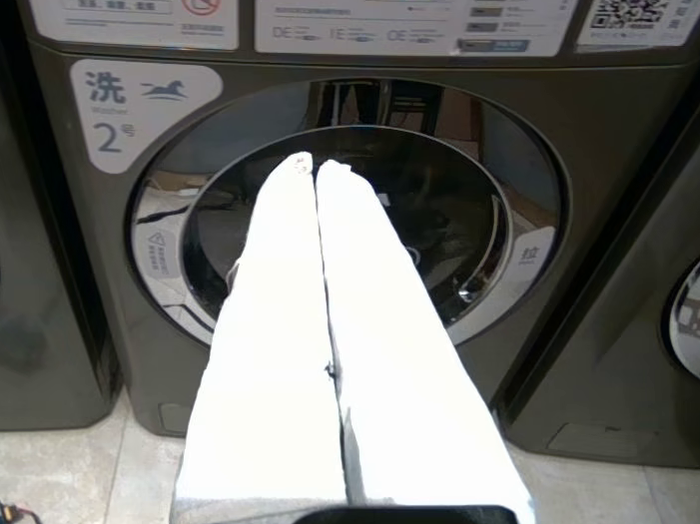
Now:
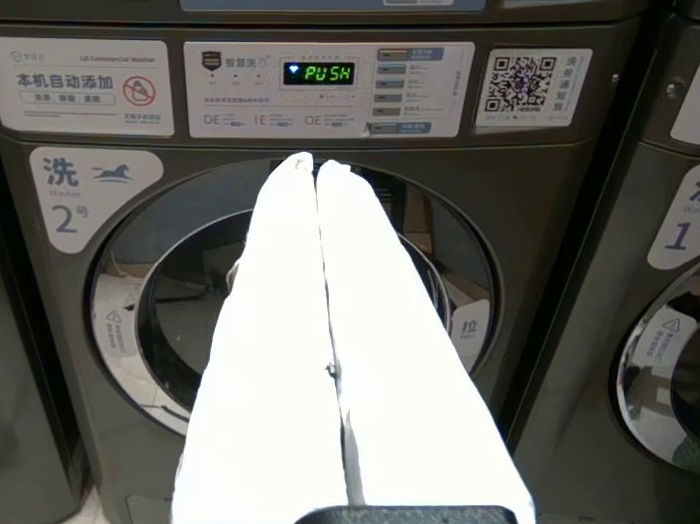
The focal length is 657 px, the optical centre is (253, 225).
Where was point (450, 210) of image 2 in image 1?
[531, 134]
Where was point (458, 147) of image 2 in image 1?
[553, 67]
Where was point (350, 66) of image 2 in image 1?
out of view
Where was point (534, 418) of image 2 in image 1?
[578, 335]
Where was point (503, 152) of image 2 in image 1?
[601, 73]
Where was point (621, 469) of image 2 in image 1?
[656, 386]
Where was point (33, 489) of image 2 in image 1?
[63, 392]
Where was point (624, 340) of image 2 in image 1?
[689, 269]
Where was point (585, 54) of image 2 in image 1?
out of view
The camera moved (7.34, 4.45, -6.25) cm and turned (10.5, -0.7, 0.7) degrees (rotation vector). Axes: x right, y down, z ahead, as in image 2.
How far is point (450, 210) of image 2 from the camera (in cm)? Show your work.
Match in image 1: (531, 134)
Lens distortion: small
Corrected for the turn = (531, 134) rotated by (-10.5, 0.7, -0.7) degrees = (538, 251)
Parallax in x = 538 − 450 = 88 px
Pixels from centre = 538 − 253 = 285 px
Depth = (focal length × move right − pixels from centre × move ahead) ÷ parallax = (657 × 7.34 − 285 × (-6.25)) ÷ 88 = (4822.38 − (-1781.25)) ÷ 88 = 6603.63 ÷ 88 = 75.0 cm
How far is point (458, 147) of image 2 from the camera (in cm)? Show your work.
Match in image 1: (553, 67)
Lens distortion: small
Corrected for the turn = (553, 67) rotated by (-10.5, 0.7, -0.7) degrees = (553, 186)
Parallax in x = 553 − 458 = 95 px
Pixels from centre = 553 − 253 = 300 px
Depth = (focal length × move right − pixels from centre × move ahead) ÷ parallax = (657 × 7.34 − 300 × (-6.25)) ÷ 95 = (4822.38 − (-1875)) ÷ 95 = 6697.38 ÷ 95 = 70.5 cm
